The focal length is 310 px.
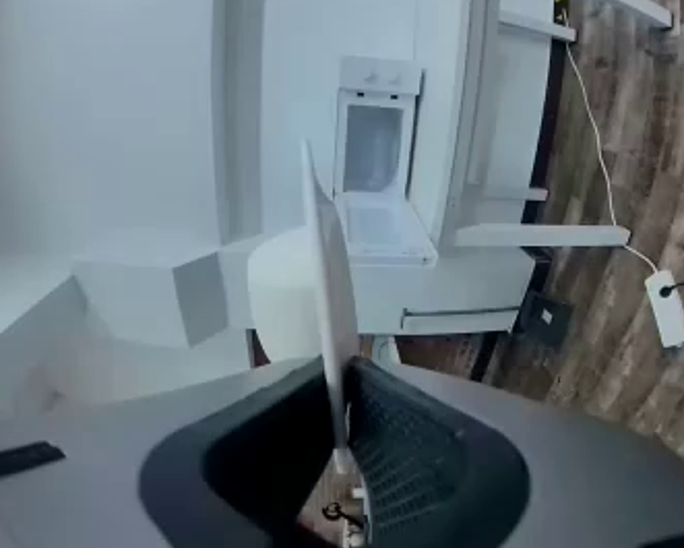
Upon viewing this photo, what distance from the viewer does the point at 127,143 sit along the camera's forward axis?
103.7 centimetres

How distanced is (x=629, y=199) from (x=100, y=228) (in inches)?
84.42

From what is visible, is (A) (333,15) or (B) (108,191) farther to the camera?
(B) (108,191)

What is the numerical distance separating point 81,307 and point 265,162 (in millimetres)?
1081

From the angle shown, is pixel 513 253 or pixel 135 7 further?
pixel 513 253

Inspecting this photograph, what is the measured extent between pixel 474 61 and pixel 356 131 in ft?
1.52

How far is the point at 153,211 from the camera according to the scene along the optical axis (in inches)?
46.63

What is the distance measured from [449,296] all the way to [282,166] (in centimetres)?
91.6

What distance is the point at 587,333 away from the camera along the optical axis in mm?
1071

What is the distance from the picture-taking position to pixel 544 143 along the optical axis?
119.0cm

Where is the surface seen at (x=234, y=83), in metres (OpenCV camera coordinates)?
(-0.447, -0.743, 1.065)

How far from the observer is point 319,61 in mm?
1025

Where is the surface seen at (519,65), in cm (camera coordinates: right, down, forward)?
(76.7, -85.5, 101.1)

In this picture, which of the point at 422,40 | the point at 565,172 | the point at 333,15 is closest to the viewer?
the point at 422,40

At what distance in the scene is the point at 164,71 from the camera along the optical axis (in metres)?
0.90

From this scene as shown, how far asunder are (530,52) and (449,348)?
159.2 cm

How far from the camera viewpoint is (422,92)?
80.2 centimetres

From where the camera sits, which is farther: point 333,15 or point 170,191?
point 170,191

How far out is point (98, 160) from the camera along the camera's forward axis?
1.07 meters

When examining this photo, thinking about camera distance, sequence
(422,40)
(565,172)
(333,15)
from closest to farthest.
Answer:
(422,40), (333,15), (565,172)

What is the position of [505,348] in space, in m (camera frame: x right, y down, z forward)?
(0.908, 0.450, 1.670)

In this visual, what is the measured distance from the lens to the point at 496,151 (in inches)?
47.74

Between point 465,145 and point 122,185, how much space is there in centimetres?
130.6
